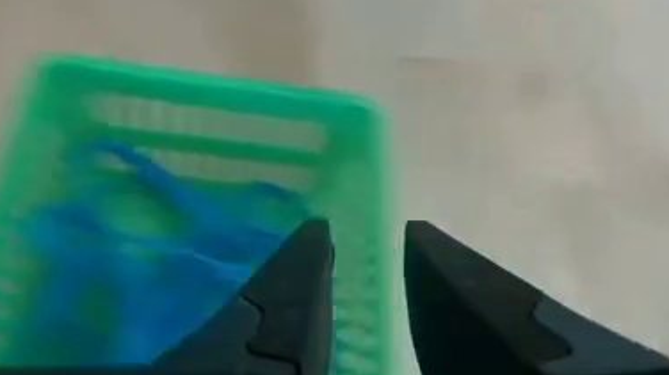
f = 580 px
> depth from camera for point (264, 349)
2.4 inches
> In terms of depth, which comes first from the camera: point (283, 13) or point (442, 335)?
point (442, 335)
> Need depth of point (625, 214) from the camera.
10.7 inches
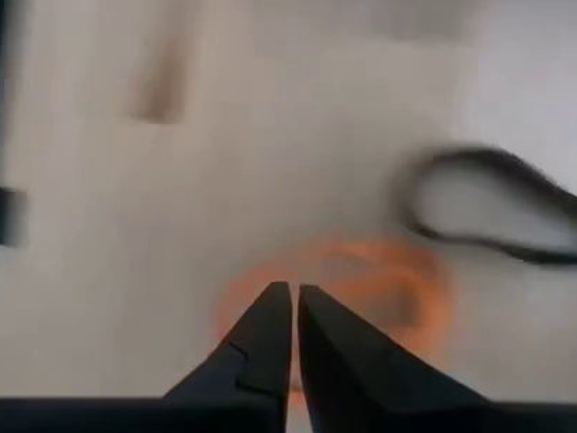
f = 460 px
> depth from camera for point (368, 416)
2.5 inches
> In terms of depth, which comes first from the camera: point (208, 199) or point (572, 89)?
point (572, 89)
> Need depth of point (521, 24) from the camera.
5.1 inches
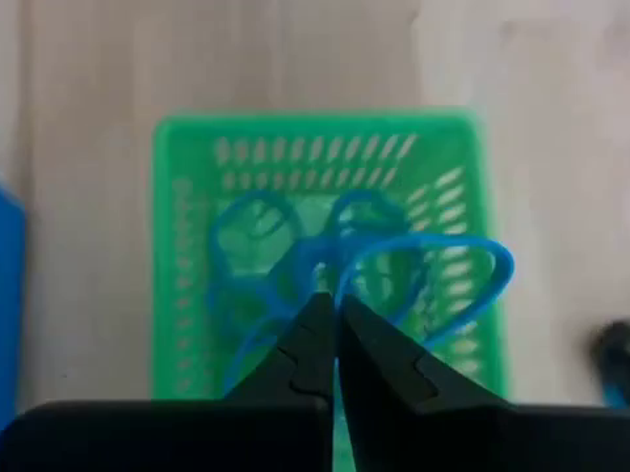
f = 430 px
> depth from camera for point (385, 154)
6.6 inches
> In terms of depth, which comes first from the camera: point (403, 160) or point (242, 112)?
point (403, 160)
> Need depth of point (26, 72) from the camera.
7.7 inches
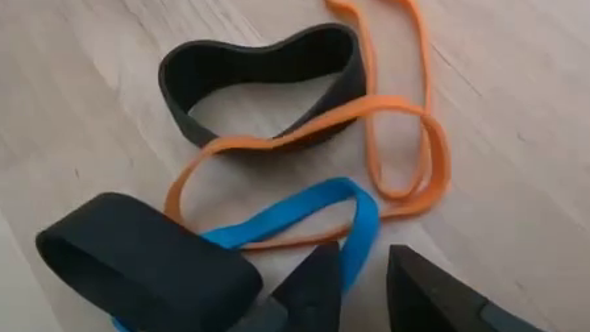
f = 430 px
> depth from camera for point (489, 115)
4.0 inches
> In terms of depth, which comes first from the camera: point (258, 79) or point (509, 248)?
point (509, 248)
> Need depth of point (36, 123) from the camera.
5.0 inches
